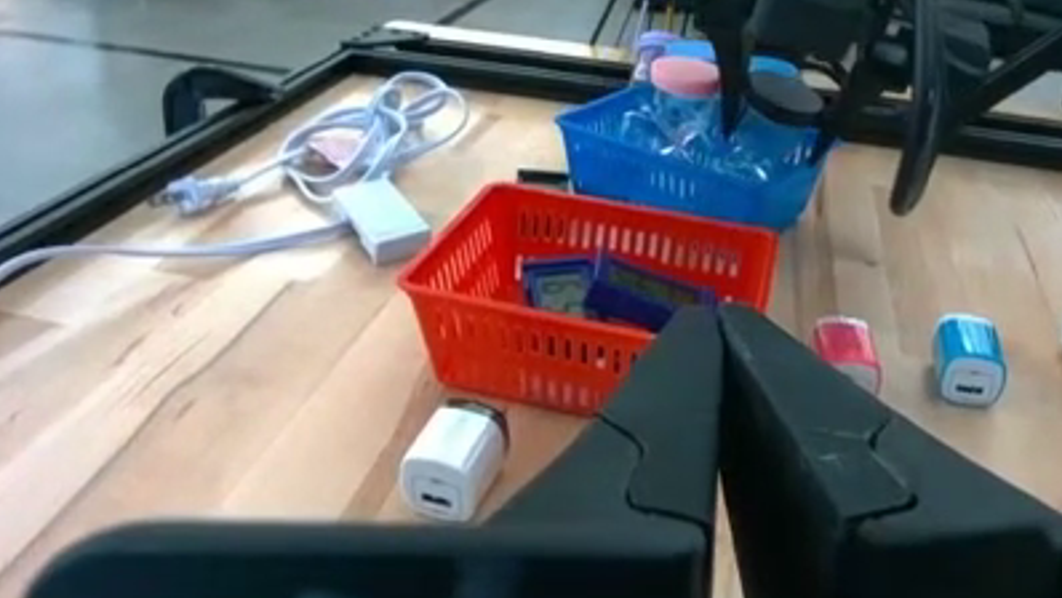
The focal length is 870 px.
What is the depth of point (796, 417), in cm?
7.3
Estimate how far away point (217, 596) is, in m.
0.04
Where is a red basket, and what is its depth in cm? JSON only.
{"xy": [518, 353], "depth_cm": 36.3}
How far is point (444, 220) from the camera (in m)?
0.54
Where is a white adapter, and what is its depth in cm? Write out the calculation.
Position in the image: (454, 457)
Opposite edges: (417, 438), (492, 480)
Apparent span = √((492 − 417)² + (480 − 438)²) = 86 px
True span ≈ 3.3 cm
Depth = focal length × true span ÷ apparent span = 870 × 3.3 ÷ 86 = 33.4 cm
